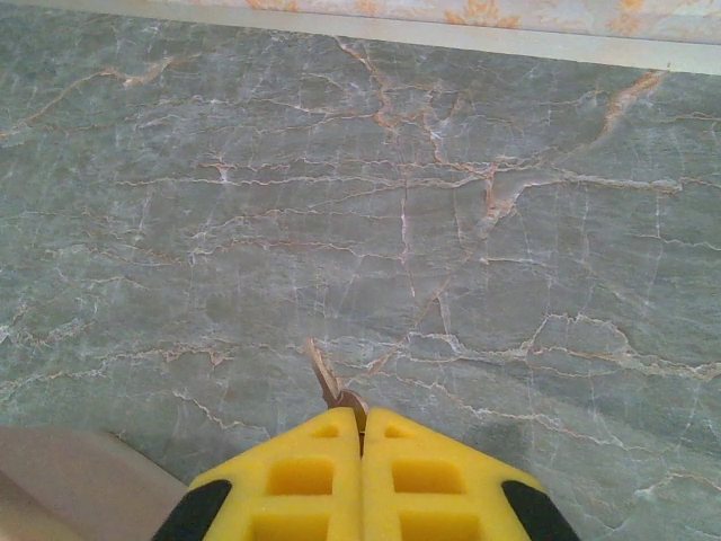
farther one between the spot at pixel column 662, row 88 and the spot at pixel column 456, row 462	the spot at pixel column 662, row 88
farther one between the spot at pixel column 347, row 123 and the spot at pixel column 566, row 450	the spot at pixel column 347, row 123
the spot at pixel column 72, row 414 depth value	19 centimetres
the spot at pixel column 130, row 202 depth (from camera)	24 centimetres
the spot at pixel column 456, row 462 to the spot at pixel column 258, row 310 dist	14 centimetres
